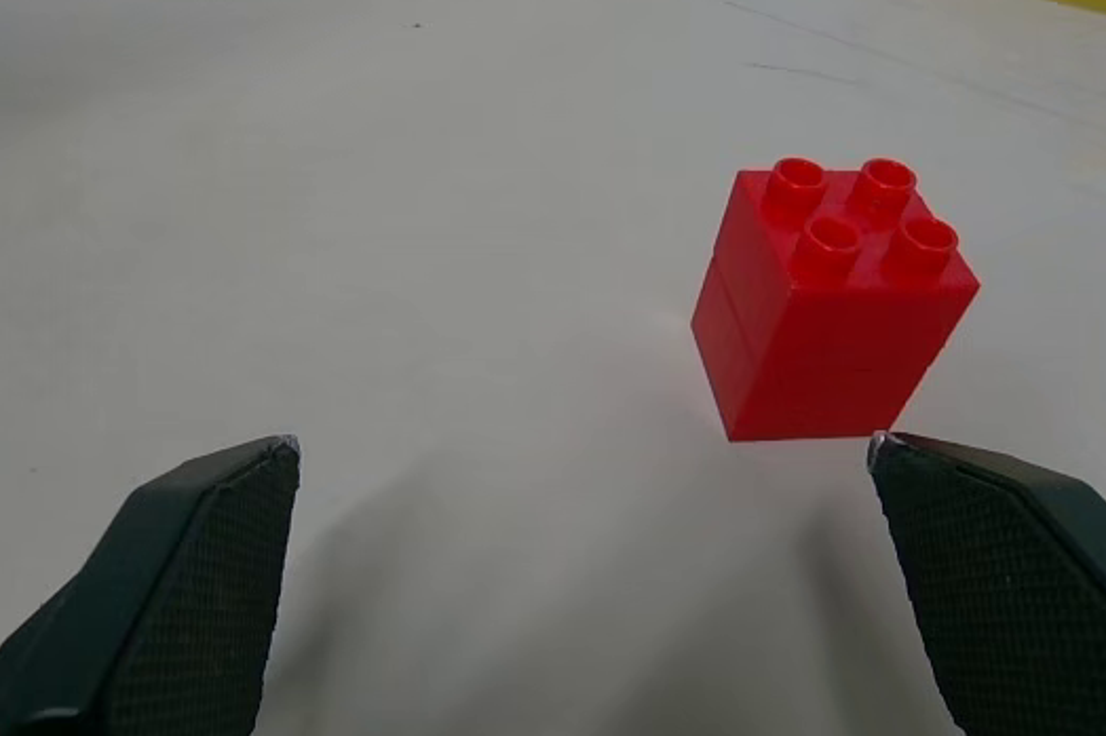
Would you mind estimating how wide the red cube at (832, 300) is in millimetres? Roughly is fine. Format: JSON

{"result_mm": 45}

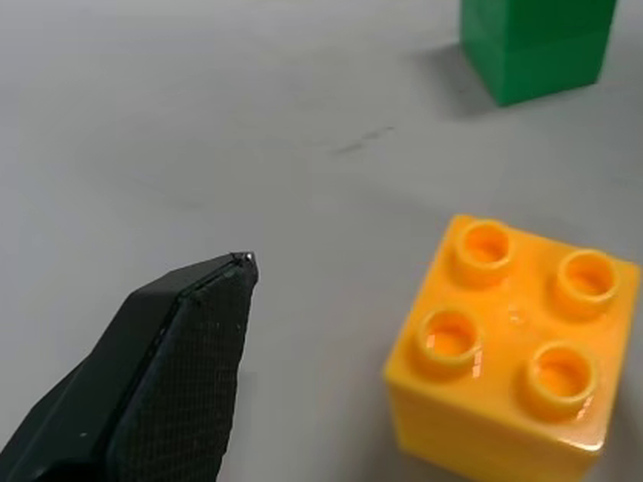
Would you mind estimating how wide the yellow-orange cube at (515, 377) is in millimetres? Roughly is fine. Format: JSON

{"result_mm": 32}

